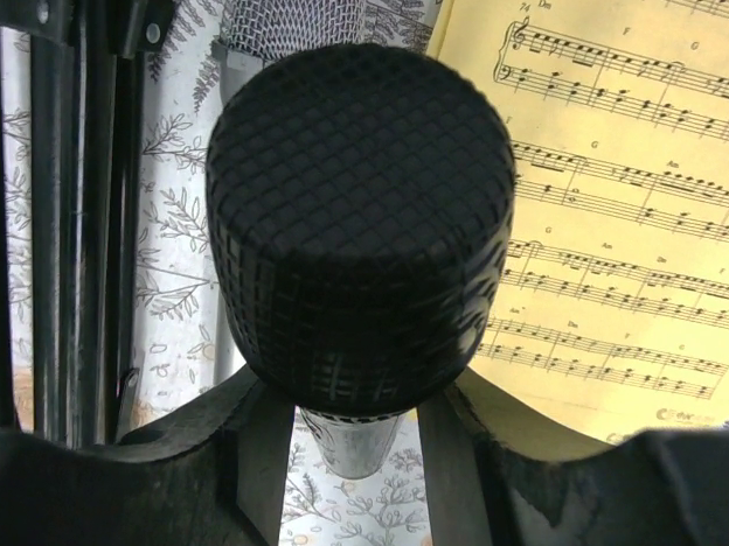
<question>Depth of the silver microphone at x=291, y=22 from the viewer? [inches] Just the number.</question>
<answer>5.6</answer>
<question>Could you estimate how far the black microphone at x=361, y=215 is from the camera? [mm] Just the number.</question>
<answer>71</answer>
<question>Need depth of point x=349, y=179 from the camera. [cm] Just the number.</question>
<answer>7.4</answer>
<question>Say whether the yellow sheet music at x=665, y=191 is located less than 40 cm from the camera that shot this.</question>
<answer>yes</answer>
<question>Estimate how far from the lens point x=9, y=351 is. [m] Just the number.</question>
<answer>0.185</answer>
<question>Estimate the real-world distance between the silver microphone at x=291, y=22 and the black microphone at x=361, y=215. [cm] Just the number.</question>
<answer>9.7</answer>
